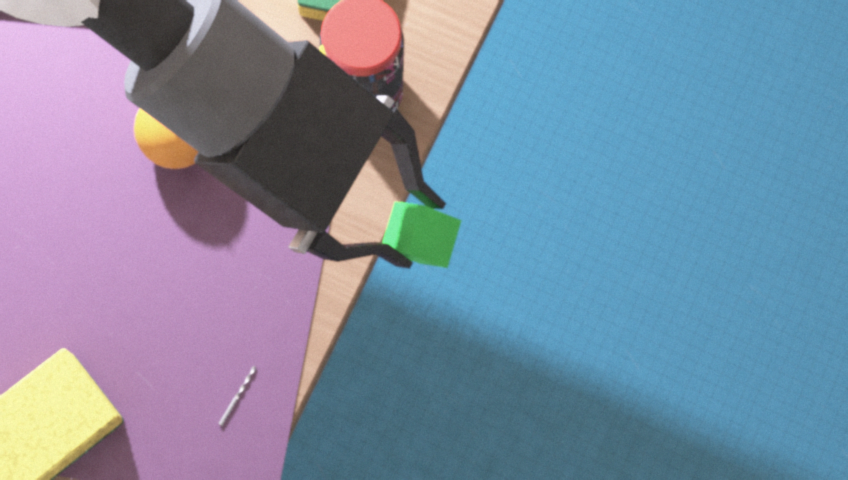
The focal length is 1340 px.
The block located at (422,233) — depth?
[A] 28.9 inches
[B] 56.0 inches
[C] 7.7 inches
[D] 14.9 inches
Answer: A
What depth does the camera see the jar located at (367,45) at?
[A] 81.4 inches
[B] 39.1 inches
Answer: B
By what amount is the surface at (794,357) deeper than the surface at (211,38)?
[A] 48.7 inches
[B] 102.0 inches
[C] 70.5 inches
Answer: A
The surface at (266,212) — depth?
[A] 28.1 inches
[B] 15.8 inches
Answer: A
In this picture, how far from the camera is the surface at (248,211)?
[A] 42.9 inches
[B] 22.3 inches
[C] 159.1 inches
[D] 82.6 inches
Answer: A
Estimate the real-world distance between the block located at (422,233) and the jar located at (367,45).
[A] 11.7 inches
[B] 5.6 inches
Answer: A
